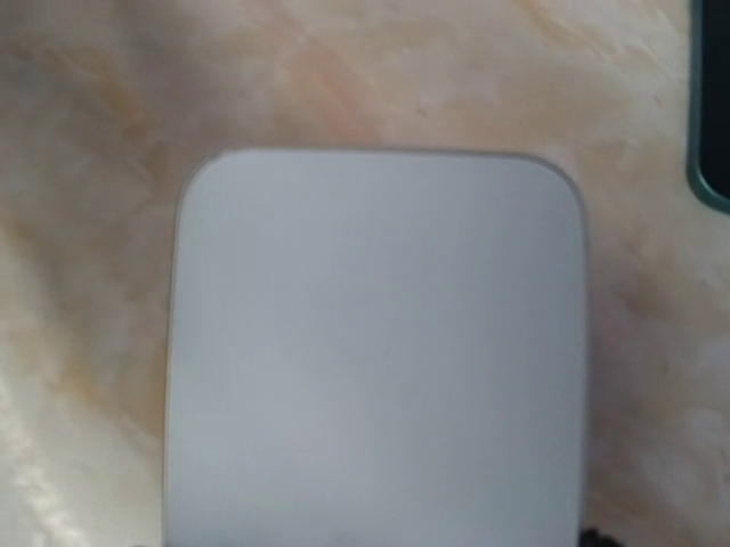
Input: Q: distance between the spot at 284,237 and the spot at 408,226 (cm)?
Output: approx. 2 centimeters
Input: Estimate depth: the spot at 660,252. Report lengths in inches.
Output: approx. 7 inches
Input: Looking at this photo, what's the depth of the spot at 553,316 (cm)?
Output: approx. 9 centimeters
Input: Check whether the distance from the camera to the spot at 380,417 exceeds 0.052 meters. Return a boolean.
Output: true
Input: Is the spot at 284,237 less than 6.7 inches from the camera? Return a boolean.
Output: true
